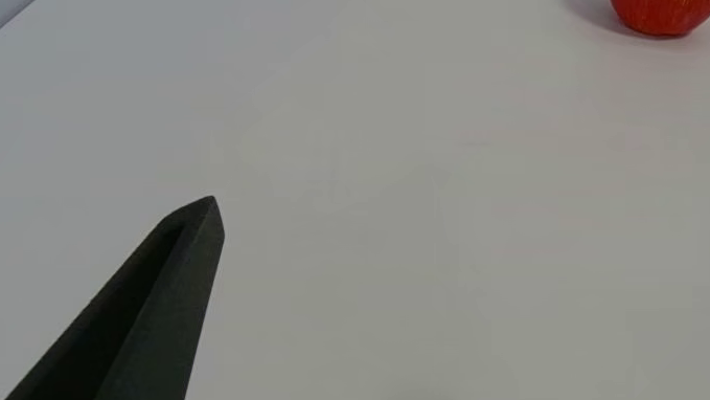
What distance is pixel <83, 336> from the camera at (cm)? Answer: ~9.0 cm
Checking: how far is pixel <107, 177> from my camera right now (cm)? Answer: ~31.3 cm
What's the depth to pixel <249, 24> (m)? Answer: ~0.443 m
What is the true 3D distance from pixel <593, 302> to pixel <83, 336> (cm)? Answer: ~20.6 cm
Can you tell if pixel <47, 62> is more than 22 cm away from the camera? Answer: yes
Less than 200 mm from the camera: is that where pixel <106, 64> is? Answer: no
